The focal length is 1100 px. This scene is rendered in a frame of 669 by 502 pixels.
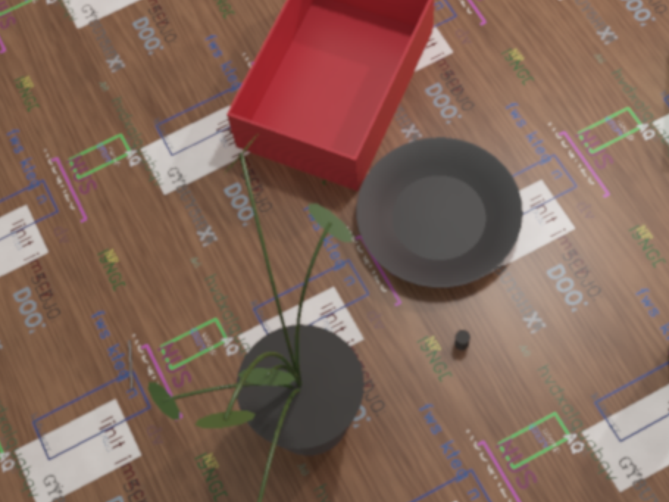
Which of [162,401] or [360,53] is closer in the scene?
[162,401]

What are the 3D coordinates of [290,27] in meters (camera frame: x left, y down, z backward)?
(0.057, -0.289, -1.417)

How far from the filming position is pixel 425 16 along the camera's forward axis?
1365mm

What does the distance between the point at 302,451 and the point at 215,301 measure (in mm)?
245

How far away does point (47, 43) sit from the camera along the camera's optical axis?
4.828 feet

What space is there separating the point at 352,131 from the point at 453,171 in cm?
13.9

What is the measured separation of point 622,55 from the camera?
141.0cm

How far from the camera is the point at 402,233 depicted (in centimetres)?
132.6

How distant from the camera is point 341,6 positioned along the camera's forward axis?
1462 millimetres

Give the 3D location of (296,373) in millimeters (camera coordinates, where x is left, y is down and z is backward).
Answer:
(39, 124, -1115)

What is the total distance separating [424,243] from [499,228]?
0.297ft

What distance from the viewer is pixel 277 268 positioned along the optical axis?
4.336 ft

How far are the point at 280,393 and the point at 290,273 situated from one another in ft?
0.72

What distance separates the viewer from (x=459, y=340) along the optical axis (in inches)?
49.06

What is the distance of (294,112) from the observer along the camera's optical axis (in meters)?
1.40
